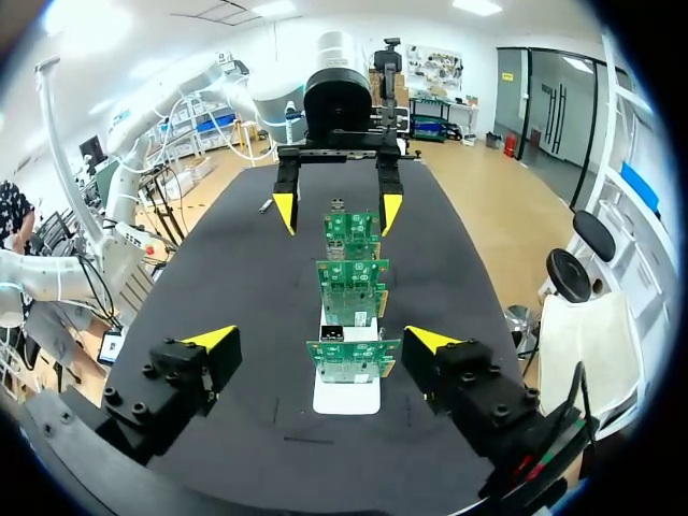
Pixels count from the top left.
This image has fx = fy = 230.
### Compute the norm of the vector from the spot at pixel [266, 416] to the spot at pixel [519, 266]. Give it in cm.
about 180.3cm

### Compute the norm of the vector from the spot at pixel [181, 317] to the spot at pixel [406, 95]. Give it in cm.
about 351.0cm

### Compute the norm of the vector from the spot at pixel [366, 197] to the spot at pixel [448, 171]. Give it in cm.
about 235.9cm

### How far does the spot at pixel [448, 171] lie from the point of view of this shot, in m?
about 2.334m

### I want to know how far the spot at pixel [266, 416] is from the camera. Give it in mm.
about 213mm

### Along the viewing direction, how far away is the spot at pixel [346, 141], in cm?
about 22.3cm

